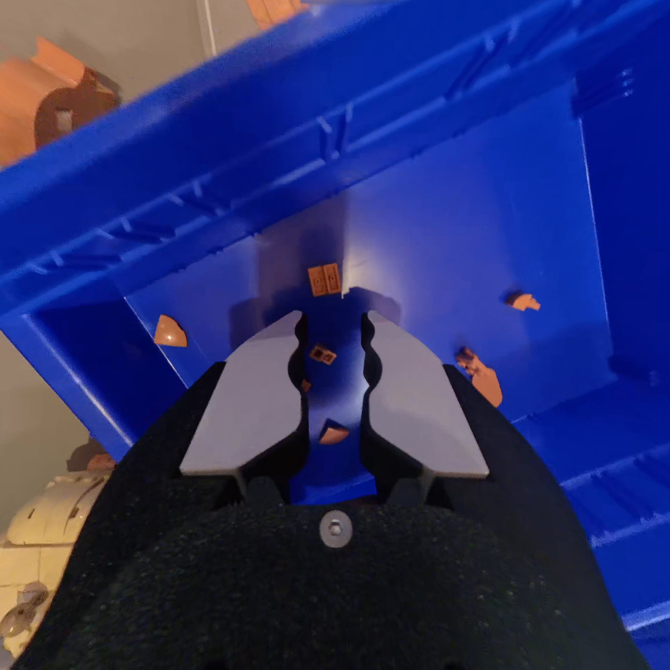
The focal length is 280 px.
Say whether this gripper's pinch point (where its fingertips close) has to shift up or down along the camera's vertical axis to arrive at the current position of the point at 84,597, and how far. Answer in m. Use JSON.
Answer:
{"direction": "down", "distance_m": 0.051}

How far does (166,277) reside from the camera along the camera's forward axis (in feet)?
0.515

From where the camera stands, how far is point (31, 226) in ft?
0.218

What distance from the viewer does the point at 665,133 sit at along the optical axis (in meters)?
0.118

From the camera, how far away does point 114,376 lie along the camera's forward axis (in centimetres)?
13.6

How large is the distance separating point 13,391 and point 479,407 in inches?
10.13

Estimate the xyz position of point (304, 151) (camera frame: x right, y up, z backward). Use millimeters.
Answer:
(-10, 58, -89)

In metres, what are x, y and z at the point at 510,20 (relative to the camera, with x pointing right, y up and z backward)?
(0.044, 0.079, -0.070)

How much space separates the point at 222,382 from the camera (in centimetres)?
8.5

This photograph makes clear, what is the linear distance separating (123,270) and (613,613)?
16.5 cm

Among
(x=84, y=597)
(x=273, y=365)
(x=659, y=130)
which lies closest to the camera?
(x=84, y=597)

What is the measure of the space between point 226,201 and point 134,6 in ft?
0.373

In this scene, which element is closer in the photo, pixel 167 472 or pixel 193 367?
pixel 167 472

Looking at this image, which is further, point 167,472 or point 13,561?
point 13,561

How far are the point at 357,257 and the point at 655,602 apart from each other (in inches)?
7.68

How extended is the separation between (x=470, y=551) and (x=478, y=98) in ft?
0.479

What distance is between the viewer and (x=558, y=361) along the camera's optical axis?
0.612 feet

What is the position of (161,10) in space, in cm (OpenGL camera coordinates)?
(-7.7, 14.4, -12.5)

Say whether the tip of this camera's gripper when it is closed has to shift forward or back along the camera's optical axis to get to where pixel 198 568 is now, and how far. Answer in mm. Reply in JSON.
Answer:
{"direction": "back", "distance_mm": 99}

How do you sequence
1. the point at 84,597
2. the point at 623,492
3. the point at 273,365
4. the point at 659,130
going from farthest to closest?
the point at 623,492 → the point at 659,130 → the point at 273,365 → the point at 84,597

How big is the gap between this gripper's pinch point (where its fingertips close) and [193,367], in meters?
0.097

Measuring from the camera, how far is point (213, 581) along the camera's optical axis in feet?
0.142

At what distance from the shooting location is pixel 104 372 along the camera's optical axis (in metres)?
0.132

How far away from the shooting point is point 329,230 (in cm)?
15.5

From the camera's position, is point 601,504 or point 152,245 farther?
point 601,504

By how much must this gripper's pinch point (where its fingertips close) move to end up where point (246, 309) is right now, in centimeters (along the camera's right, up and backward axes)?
(-5.2, 0.5, -2.1)

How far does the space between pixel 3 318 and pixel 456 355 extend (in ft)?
0.722
